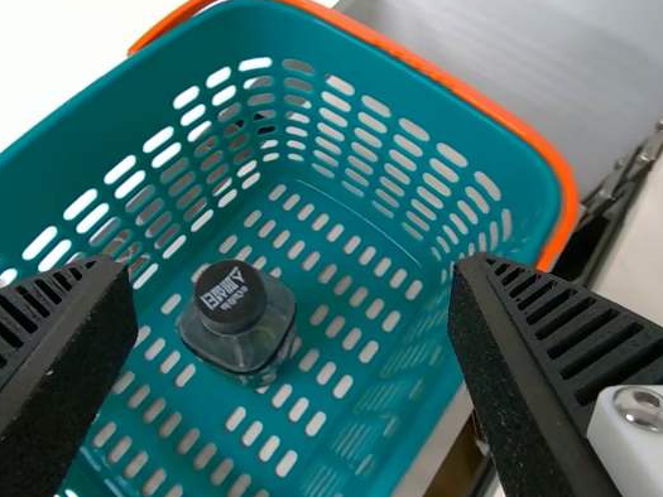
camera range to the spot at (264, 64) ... 15 inches
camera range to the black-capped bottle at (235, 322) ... 11 inches
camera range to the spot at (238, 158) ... 17 inches
